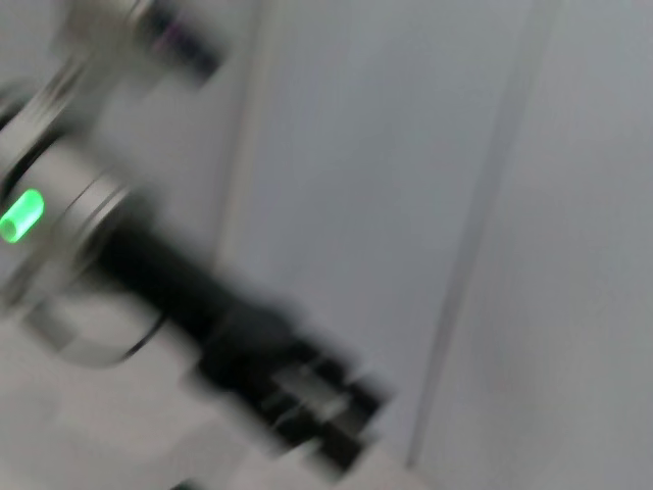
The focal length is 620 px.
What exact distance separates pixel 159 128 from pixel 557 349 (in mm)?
473

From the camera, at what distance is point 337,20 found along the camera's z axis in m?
0.578

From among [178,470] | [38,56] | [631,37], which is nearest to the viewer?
[631,37]

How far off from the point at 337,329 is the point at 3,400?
0.924 feet

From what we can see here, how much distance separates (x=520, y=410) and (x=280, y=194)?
0.354m

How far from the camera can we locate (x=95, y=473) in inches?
16.50

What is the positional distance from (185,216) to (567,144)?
463mm

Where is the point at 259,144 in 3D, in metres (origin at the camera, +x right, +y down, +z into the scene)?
(-0.083, -0.117, 0.701)

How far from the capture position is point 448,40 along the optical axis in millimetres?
463

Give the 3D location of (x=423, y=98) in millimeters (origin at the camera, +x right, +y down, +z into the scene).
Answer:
(71, -116, 484)

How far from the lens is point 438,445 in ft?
1.595

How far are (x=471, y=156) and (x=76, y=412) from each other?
0.353m

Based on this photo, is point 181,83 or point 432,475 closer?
point 432,475

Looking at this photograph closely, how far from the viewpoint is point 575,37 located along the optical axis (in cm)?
37.8

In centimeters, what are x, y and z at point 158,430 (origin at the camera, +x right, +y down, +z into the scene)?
(-13.4, 14.1, 47.8)

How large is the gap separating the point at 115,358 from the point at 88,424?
0.321ft

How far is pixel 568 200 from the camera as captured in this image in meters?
0.381

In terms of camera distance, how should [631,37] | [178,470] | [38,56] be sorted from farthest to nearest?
[38,56]
[178,470]
[631,37]

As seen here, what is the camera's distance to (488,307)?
17.08 inches

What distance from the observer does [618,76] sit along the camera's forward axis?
35.5 centimetres

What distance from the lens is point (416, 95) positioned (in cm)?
49.1

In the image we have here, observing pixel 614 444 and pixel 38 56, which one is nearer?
pixel 614 444

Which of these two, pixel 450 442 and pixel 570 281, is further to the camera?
pixel 450 442
